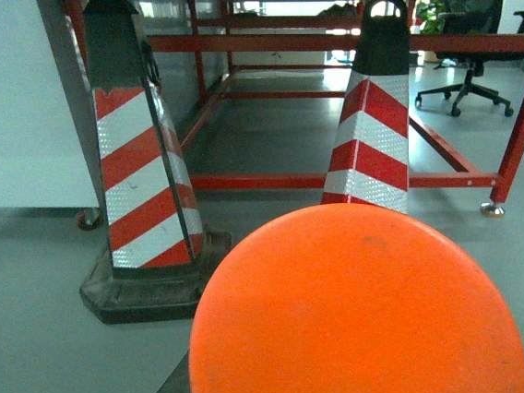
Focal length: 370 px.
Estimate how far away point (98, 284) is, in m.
0.898
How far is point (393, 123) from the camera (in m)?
0.831
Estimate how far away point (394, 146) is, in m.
0.853
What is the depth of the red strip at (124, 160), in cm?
79.2
